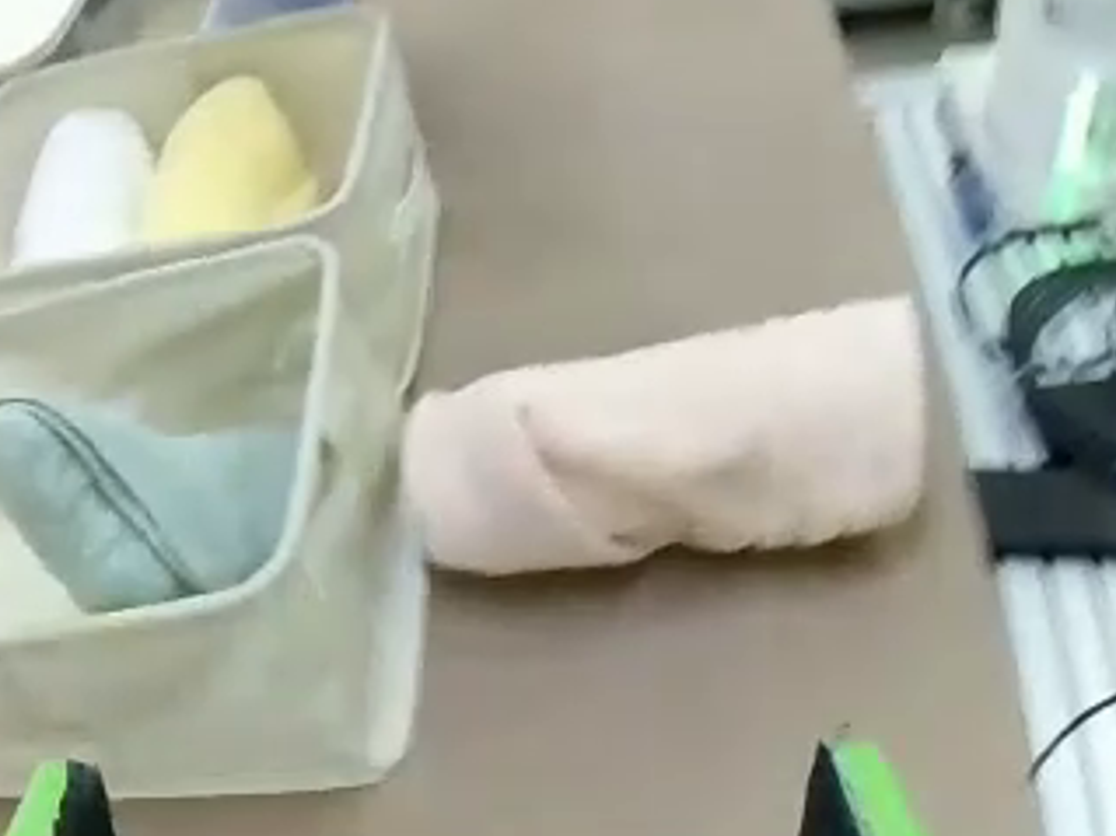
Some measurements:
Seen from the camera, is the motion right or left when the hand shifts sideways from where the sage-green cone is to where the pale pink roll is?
right
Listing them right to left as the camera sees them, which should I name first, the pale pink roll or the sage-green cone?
the pale pink roll
